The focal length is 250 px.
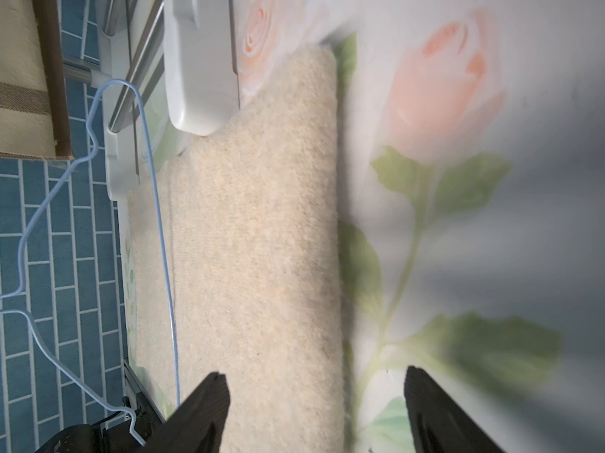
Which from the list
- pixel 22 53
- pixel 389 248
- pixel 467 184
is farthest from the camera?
pixel 22 53

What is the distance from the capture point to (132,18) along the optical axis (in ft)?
1.474

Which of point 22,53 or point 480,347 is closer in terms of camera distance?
point 480,347

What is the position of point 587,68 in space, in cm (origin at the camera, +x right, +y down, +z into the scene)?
(8.3, -4.3, 7.3)

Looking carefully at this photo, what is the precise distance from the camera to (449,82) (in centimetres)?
10.0

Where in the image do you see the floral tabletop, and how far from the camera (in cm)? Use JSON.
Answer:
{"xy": [532, 196], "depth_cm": 8.2}

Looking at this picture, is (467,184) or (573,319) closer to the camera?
(573,319)

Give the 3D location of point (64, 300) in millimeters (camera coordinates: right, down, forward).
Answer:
(-591, 173, 643)

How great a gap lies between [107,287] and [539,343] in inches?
34.44

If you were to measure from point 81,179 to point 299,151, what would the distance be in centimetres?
81.0

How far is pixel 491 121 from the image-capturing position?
90 mm

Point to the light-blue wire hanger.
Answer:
(164, 252)

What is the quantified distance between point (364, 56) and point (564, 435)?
6.20 inches

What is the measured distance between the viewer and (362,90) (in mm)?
128

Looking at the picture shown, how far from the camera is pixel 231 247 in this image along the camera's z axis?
185 mm

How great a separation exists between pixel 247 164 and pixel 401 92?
0.097 m

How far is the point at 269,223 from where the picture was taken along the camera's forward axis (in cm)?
14.9

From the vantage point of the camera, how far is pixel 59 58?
1.251ft

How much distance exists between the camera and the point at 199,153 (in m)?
0.208
